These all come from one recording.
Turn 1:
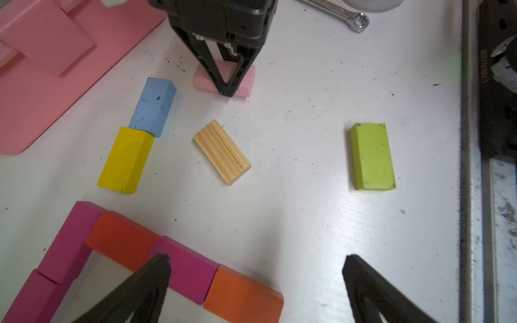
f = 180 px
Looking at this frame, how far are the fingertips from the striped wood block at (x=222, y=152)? Roughly 10.4 centimeters.
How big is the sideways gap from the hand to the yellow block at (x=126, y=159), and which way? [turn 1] 13.0 centimeters left.
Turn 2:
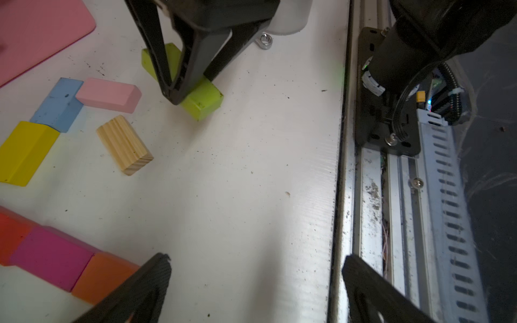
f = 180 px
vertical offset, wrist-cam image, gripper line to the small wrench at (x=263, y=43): 11.2 centimeters up.
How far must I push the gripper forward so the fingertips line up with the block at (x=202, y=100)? Roughly 11.1 centimeters.
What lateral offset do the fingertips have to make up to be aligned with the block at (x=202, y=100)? 5.1 centimeters left.
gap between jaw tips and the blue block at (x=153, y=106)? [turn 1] Roughly 18.1 centimeters.
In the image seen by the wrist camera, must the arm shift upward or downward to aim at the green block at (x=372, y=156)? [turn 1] Up.
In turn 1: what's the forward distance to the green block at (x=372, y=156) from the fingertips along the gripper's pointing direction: Roughly 8.8 centimeters.
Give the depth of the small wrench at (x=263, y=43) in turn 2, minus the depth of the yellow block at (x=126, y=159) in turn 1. 8.1 centimeters.
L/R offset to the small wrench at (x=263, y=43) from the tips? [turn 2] 1.0 centimeters right.
